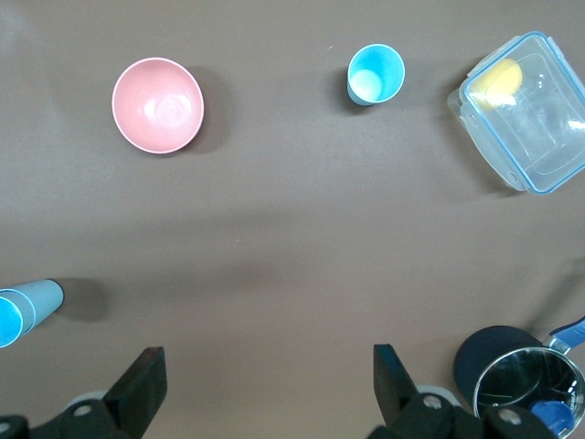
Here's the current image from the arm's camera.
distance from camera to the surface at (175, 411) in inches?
The range from the camera to the surface at (175, 411) is 25.2 inches.
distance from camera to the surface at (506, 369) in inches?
The range from the camera to the surface at (506, 369) is 22.2 inches.
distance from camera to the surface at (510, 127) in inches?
The range from the camera to the surface at (510, 127) is 19.8 inches.
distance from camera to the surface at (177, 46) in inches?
The range from the camera to the surface at (177, 46) is 21.5 inches.
